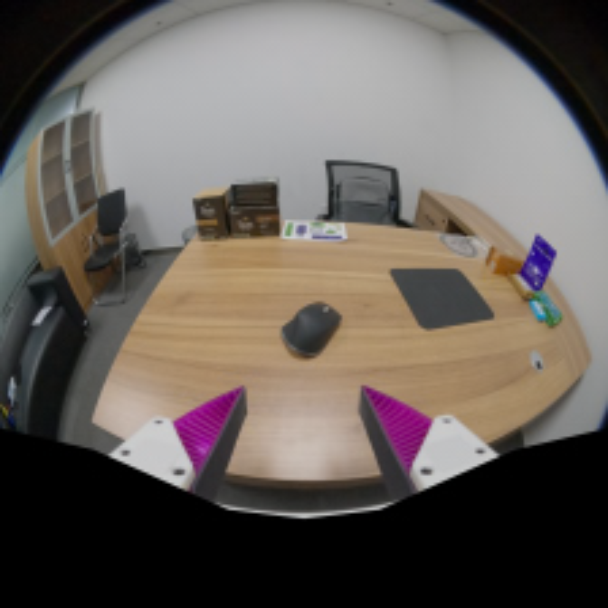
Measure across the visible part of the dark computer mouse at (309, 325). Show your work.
Real size ≈ 7.3 cm
Edge pixels: (297, 313), (327, 344)
Apparent size = √((327 − 297)² + (344 − 313)²) = 43 px
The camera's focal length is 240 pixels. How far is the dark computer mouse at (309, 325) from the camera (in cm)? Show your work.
Distance = focal length × real size ÷ apparent size = 240 × 7.3 ÷ 43 = 40.7 cm
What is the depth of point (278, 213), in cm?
64.6
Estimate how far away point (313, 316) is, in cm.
39.4
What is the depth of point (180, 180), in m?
1.615
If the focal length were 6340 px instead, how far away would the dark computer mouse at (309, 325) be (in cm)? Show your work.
Distance = focal length × real size ÷ apparent size = 6340 × 7.3 ÷ 43 = 1076.3 cm
